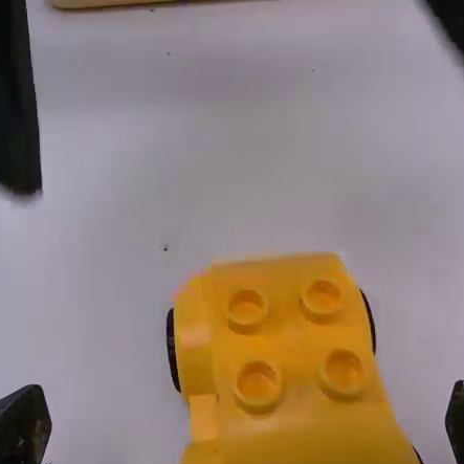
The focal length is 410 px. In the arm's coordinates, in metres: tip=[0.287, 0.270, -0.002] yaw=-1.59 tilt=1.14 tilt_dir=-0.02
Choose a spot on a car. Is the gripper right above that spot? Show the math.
Car: pixel (313, 461)
Spot straight below the gripper: (249, 406)
Error right in the image: about 0.011 m
Error up in the image: about -0.015 m
Image right, in the arm's axes = (cos(yaw), sin(yaw)) = (cos(-1.59), sin(-1.59)) = (-0.019, -1.000)
Image up, in the arm's axes = (-sin(yaw), cos(yaw)) = (1.000, -0.019)
Move = error right * image right + error up * image up = 0.011 * (-0.019, -1.000) + (-0.015) * (1.000, -0.019) = (-0.015, -0.011) m
Goal = tip + move = (0.287, 0.270) + (-0.015, -0.011) = (0.272, 0.259) m
Distance to move = sqrt((-0.015)^2 + (-0.011)^2) = 0.019 m
Lined up (within 0.02 m)? 0.019 < 0.02, so yes
